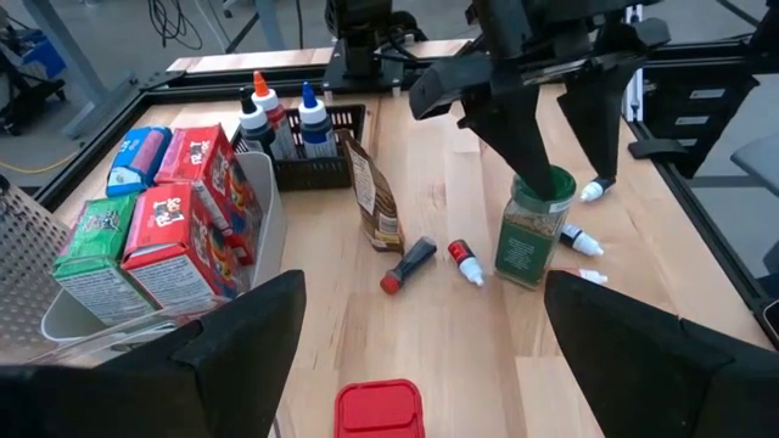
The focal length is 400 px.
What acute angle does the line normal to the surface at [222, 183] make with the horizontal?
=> about 2 degrees
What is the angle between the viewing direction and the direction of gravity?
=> about 44 degrees
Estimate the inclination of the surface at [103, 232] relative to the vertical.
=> about 86 degrees
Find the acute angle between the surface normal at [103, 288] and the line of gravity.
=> about 78 degrees
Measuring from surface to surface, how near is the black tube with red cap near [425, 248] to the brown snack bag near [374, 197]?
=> about 9 millimeters
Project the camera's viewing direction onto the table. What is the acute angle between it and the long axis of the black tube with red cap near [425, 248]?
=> about 47 degrees
